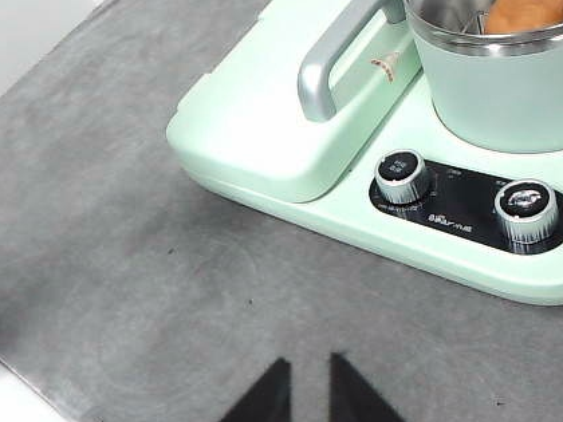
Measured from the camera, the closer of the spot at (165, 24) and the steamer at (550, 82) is the steamer at (550, 82).
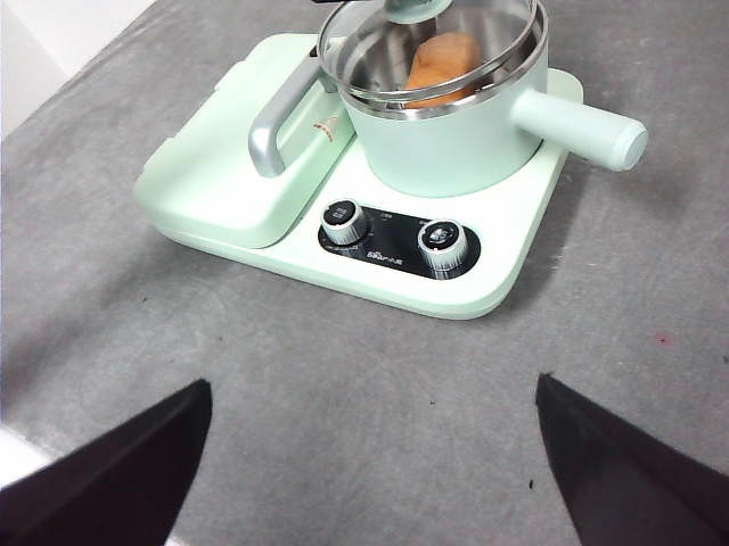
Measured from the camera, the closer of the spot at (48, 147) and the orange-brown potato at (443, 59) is the orange-brown potato at (443, 59).
